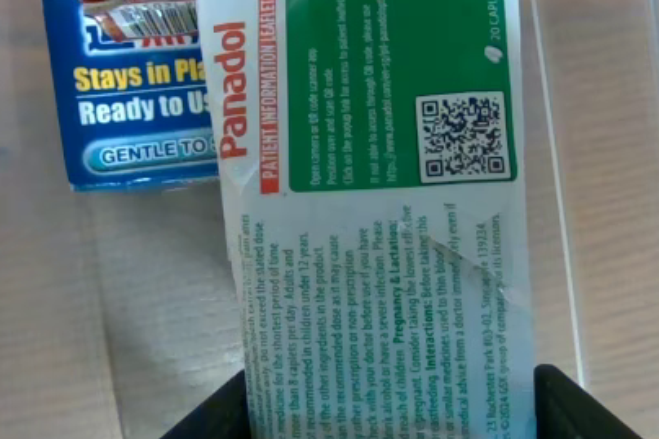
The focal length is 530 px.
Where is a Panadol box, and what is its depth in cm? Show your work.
Pixel: (375, 222)
Edge pixels: (231, 238), (526, 225)
Size in the image = sqrt((526 - 231)^2 + (238 - 225)^2) = 295 px
Real size ≈ 4.5 cm
Depth = focal length * real size / size in the image = 530 * 4.5 / 295 = 8.1 cm
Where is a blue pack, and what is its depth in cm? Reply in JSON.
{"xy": [129, 92], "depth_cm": 13.1}
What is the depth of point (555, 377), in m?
0.09
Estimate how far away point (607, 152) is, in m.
0.19
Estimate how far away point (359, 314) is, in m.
0.08
